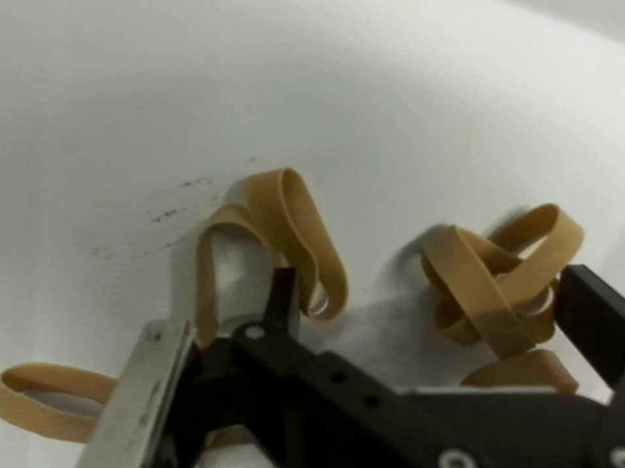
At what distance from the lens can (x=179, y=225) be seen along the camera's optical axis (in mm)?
161

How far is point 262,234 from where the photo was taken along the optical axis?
0.150 m

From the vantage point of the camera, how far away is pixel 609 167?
0.482 feet

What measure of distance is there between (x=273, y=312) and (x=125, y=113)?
76mm

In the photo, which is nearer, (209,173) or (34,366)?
(209,173)

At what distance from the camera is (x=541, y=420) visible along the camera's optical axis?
0.090 meters

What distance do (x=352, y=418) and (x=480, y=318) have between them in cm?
7.5

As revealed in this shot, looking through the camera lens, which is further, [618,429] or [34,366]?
[34,366]

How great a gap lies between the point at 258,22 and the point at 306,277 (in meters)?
0.077

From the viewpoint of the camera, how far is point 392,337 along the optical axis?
177 mm

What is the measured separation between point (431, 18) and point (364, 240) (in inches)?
2.81

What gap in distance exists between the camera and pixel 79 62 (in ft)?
0.464

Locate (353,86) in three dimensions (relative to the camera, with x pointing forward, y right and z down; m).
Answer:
(0.142, 0.012, -0.044)

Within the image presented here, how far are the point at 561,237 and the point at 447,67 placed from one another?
0.204 ft

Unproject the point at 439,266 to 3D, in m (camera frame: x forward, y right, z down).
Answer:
(0.146, 0.039, 0.010)

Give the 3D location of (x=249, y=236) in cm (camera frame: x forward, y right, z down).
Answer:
(16.2, -2.1, 0.1)

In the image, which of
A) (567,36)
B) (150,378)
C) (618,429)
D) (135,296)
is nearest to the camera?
(618,429)

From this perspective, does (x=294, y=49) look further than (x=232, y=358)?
Yes

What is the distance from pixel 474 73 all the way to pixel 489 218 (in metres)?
0.048

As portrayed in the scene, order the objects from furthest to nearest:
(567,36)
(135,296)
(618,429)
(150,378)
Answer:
1. (135,296)
2. (567,36)
3. (150,378)
4. (618,429)

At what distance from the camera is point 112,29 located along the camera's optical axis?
0.453ft

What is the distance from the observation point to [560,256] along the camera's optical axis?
14.2 centimetres

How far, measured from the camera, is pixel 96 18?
137 mm
